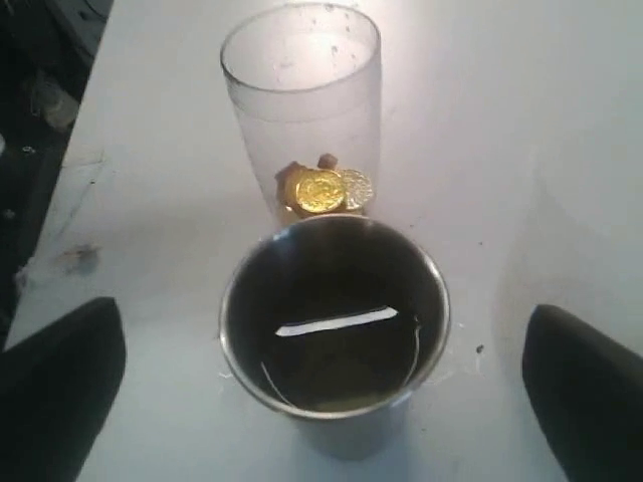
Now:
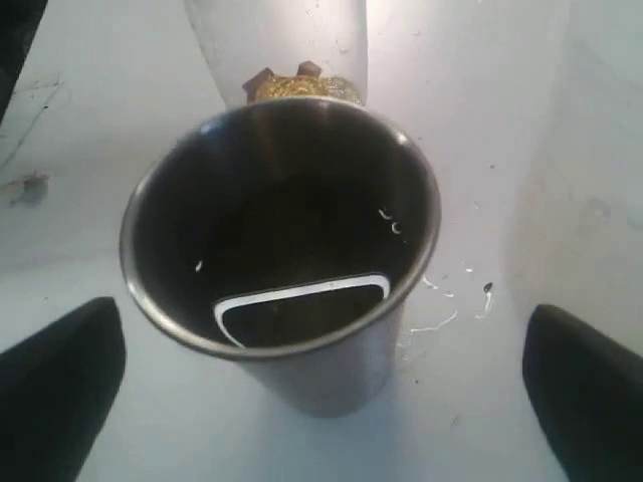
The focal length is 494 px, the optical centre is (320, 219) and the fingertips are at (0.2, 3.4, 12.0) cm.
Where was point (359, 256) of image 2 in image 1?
[382, 330]
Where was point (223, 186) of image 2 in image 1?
[284, 276]
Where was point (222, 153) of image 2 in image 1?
[287, 252]
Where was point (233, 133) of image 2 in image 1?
[296, 239]
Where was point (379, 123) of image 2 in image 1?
[411, 244]
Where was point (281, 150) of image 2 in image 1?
[329, 249]
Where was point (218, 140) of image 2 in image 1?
[285, 244]
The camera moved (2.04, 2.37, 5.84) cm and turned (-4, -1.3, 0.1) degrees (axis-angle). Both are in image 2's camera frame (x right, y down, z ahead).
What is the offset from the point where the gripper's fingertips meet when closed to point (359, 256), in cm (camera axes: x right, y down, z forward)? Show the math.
In image 1: (382, 330)
Lens distortion: small
Corrected for the turn = (382, 330) rotated by (4, 1.3, -0.1) degrees = (393, 294)
Shift in y = 294 − 256 = 38 px
Pixels from centre = 294 − 219 = 75 px
Depth = (focal length × move down − pixels from centre × move ahead) / shift = (494 × 2.37 − 75 × 5.84) / 38 = (1170.78 − 438) / 38 = 732.78 / 38 = 19.3 cm
Right of the camera = (x − centre x) × depth / focal length = (359 − 320) × 19.3 / 494 = 1.5 cm
Down from the camera = (y − centre y) × depth / focal length = (256 − 219) × 19.3 / 494 = 1.4 cm
From the fingertips = (right, down, depth) − fingertips = (1.5, 1.4, 19.3) − (0.2, 3.4, 12.0) = (1.3, -2.0, 7.3) cm
Between the fingers? no
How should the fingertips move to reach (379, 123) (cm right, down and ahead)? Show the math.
In image 1: (411, 244)
Lens distortion: small
Corrected for the turn = (411, 244) rotated by (4, 1.3, -0.1) degrees = (423, 209)
Shift in y = 209 − 123 = 86 px
Pixels from centre = 209 − 219 = -10 px
Depth = (focal length × move down − pixels from centre × move ahead) / shift = (494 × 2.37 − (-10) × 5.84) / 86 = (1170.78 − (-58.4)) / 86 = 1229.18 / 86 = 14.3 cm
Right of the camera = (x − centre x) × depth / focal length = (379 − 320) × 14.3 / 494 = 1.7 cm
Down from the camera = (y − centre y) × depth / focal length = (123 − 219) × 14.3 / 494 = -2.8 cm
From the fingertips = (right, down, depth) − fingertips = (1.7, -2.8, 14.3) − (0.2, 3.4, 12.0) = (1.5, -6.2, 2.3) cm
Between the fingers? no
